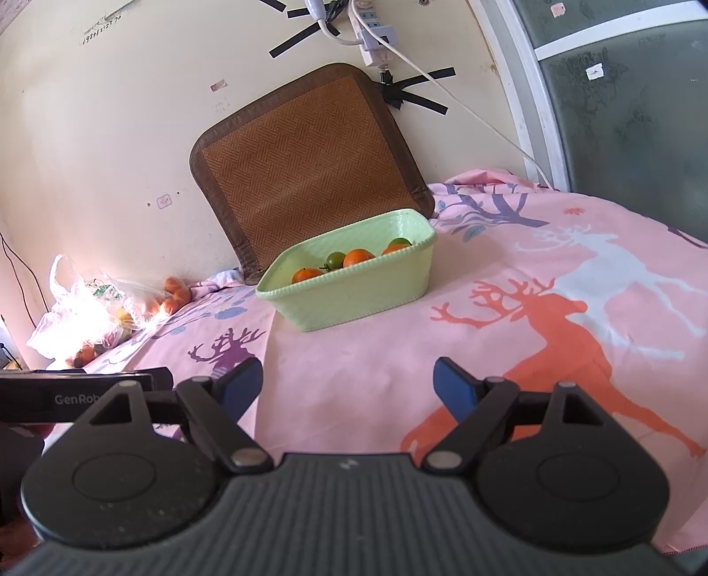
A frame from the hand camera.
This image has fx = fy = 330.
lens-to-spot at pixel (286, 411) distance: 20.7cm
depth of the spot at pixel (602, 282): 19.5cm
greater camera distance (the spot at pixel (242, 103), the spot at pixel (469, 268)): The spot at pixel (242, 103)
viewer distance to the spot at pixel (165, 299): 58.2cm
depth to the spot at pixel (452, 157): 58.5cm
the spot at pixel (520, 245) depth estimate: 30.2cm
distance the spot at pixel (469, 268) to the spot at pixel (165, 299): 55.0cm
